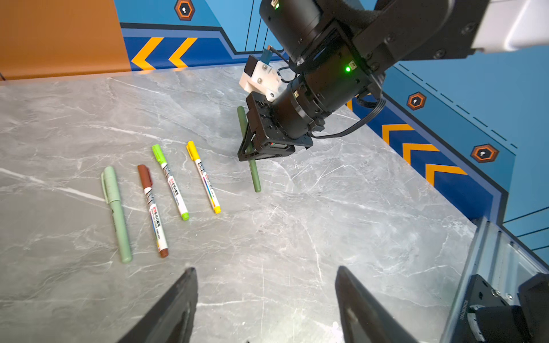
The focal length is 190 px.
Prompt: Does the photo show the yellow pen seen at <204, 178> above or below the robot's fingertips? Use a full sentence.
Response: The yellow pen seen at <204, 178> appears above the robot's fingertips in the photo.

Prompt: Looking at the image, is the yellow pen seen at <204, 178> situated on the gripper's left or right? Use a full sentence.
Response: Aligning the TCP with the yellow pen seen at <204, 178> requires a shift to the left.

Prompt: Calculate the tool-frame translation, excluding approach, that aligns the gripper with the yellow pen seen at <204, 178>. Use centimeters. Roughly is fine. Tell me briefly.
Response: It's 11 cm to the left and 7 cm down.

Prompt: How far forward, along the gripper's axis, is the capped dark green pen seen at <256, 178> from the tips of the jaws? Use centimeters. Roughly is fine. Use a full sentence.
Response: The capped dark green pen seen at <256, 178> lies ahead of the gripper tips, along the gripper axis, by 21 cm.

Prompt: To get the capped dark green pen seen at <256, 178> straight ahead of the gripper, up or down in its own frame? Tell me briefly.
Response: Move down.

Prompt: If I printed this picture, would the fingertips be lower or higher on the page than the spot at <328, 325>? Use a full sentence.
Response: The fingertips are higher in the picture.

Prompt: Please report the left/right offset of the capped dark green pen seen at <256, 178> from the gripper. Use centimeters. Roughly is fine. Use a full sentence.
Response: Taken left-right from the claw, the capped dark green pen seen at <256, 178> is located 2 cm to the left.

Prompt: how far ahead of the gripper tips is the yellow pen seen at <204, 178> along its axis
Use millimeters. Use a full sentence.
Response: Along the tool axis, the yellow pen seen at <204, 178> sits beyond the tool tip by 217 mm.

